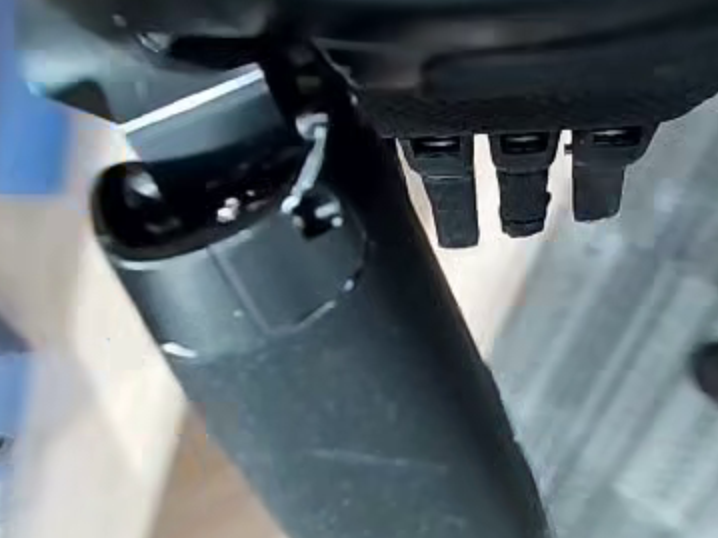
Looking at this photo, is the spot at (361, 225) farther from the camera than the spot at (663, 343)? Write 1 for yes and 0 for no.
0
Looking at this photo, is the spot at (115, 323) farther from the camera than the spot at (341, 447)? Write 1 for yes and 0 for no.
1
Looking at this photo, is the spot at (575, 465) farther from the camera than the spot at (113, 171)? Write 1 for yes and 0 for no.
1
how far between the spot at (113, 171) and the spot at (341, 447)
Approx. 0.040 meters.
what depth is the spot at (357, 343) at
Approx. 0.069 meters.
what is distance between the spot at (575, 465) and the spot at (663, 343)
Approx. 0.190 meters.
